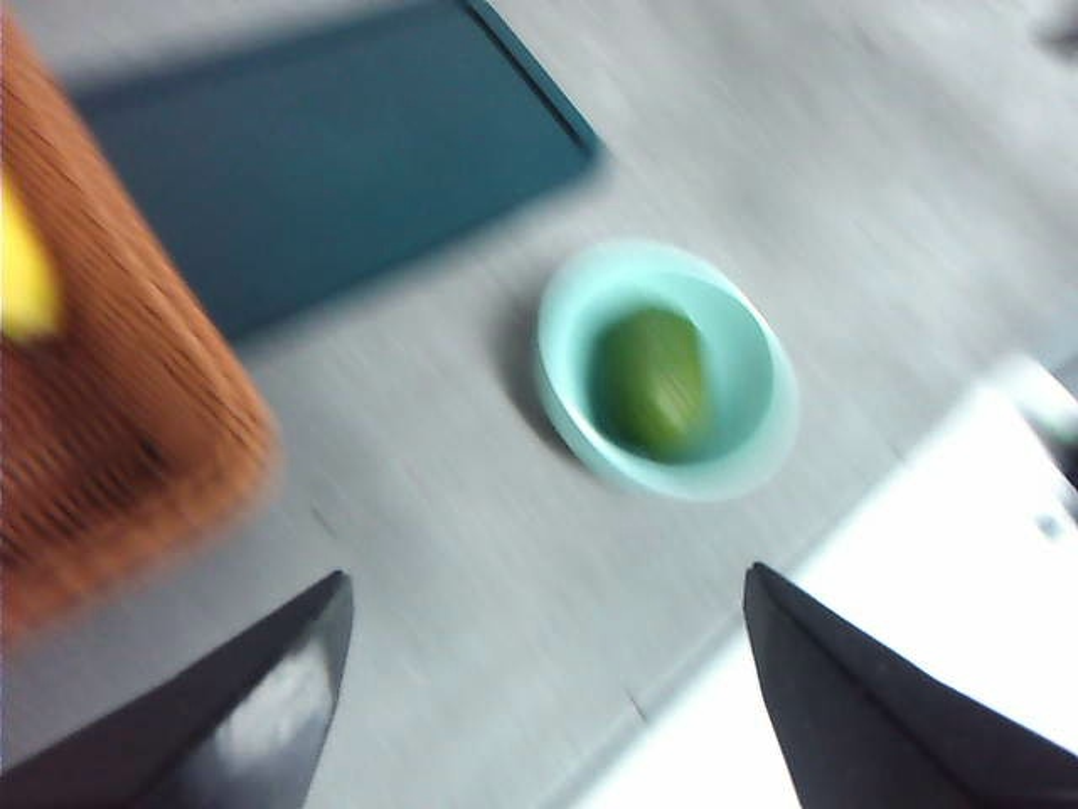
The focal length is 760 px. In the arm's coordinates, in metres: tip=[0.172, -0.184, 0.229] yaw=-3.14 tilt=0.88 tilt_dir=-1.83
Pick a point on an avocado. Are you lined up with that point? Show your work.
Avocado: pixel (656, 381)
Going straight down, the gripper lands at: (396, 719)
Gap right in the image: about 0.101 m
Gap up in the image: about 0.145 m
Image right, in the arm's axes = (cos(yaw), sin(yaw)) = (cos(-3.14), sin(-3.14)) = (-1.000, -0.002)
Image up, in the arm's axes = (-sin(yaw), cos(yaw)) = (0.002, -1.000)
Move = gap right * image right + gap up * image up = 0.101 * (-1.000, -0.002) + 0.145 * (0.002, -1.000) = (-0.101, -0.145) m
Goal = tip + move = (0.172, -0.184) + (-0.101, -0.145) = (0.071, -0.329) m
Length of the move = sqrt((-0.101)^2 + (-0.145)^2) = 0.177 m
Lined up (within 0.02 m)? 0.177 >= 0.02, so no
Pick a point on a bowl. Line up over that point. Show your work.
Bowl: pixel (752, 351)
Going straight down, the gripper lands at: (396, 719)
Gap right in the image: about 0.154 m
Gap up in the image: about 0.170 m
Image right, in the arm's axes = (cos(yaw), sin(yaw)) = (cos(-3.14), sin(-3.14)) = (-1.000, -0.002)
Image up, in the arm's axes = (-sin(yaw), cos(yaw)) = (0.002, -1.000)
Move = gap right * image right + gap up * image up = 0.154 * (-1.000, -0.002) + 0.170 * (0.002, -1.000) = (-0.154, -0.170) m
Goal = tip + move = (0.172, -0.184) + (-0.154, -0.170) = (0.018, -0.354) m
Length of the move = sqrt((-0.154)^2 + (-0.170)^2) = 0.229 m
Already lined up (within 0.02 m)? 0.229 >= 0.02, so no
